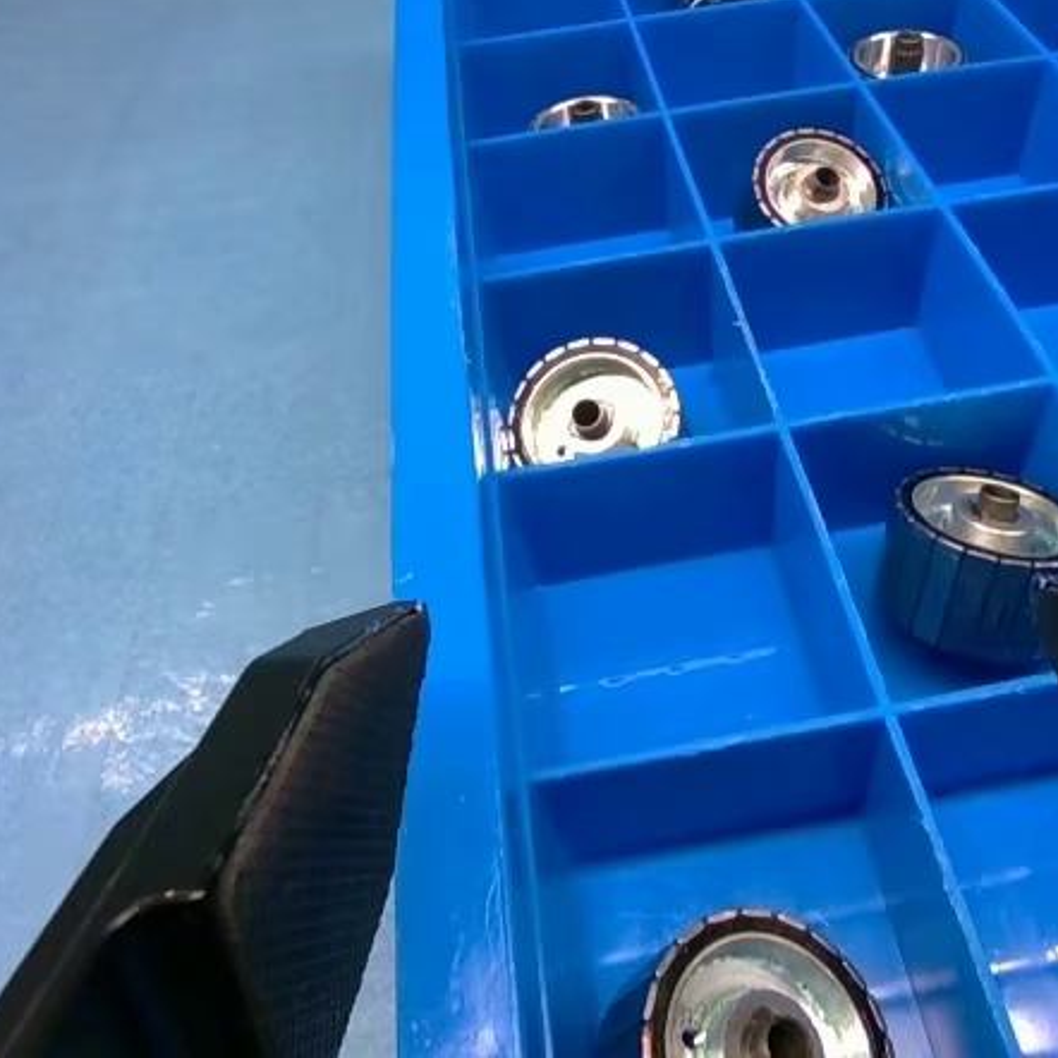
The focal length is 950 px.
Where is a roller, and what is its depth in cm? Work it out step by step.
Position in the image: (738, 1001)
Opposite edges: (652, 983), (862, 983)
Size in the image = 862 − 652 = 210 px
Real size ≈ 2.8 cm
Depth = focal length × real size ÷ size in the image = 950 × 2.8 ÷ 210 = 12.7 cm
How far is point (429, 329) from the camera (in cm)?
16.8
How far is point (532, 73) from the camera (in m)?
0.27
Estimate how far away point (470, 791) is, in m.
0.11
